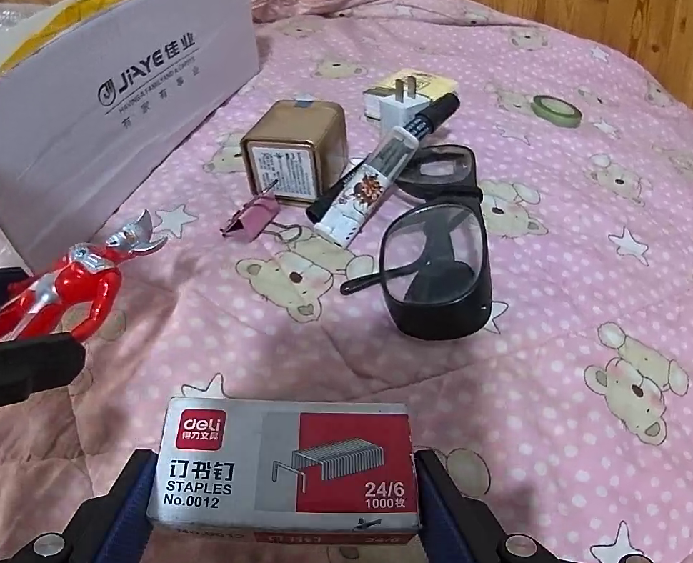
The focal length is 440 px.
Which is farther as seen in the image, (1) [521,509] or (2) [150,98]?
(2) [150,98]

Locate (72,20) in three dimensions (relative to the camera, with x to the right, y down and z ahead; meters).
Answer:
(-0.287, -0.311, 0.361)

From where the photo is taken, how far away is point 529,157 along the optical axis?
11.68 inches

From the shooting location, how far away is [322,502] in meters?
0.096

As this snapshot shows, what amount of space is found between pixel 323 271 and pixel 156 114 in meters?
0.176

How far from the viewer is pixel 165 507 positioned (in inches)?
3.54

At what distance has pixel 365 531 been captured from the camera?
0.301 ft

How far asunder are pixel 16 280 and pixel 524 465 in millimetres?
210

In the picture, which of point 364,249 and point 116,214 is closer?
point 364,249

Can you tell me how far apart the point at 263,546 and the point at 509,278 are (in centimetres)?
16.7

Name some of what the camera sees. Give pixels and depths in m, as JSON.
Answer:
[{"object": "staple box", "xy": [286, 465], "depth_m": 0.102}]

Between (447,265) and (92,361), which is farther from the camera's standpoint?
(447,265)

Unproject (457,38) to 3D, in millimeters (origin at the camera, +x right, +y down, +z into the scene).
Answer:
(140, -291, 459)

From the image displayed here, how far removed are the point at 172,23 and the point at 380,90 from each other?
16.2 centimetres

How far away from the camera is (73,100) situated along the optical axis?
0.660ft

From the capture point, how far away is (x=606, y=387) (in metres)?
0.171

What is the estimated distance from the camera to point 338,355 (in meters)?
0.184

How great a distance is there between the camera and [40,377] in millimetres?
108
